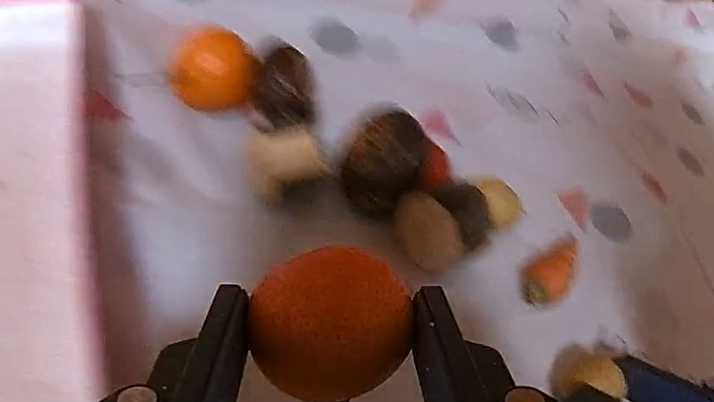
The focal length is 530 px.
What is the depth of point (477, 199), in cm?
21.6
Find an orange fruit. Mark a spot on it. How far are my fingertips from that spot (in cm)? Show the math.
Where the fingertips would meet: pixel (326, 296), depth ≈ 13.1 cm
Orange fruit: pixel (330, 321), depth ≈ 10.8 cm
Ahead = object depth - fingertip depth = 10.8 - 13.1 = -2.3 cm
Right of the fingertips ≈ 0.1 cm
Down from the fingertips ≈ -0.1 cm
Straight-line distance = sqrt(ahead^2 + right^2 + down^2) = sqrt((-2.3)^2 + 0.1^2 + (-0.1)^2) = 2.3 cm
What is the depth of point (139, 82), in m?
0.246
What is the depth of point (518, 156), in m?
0.301
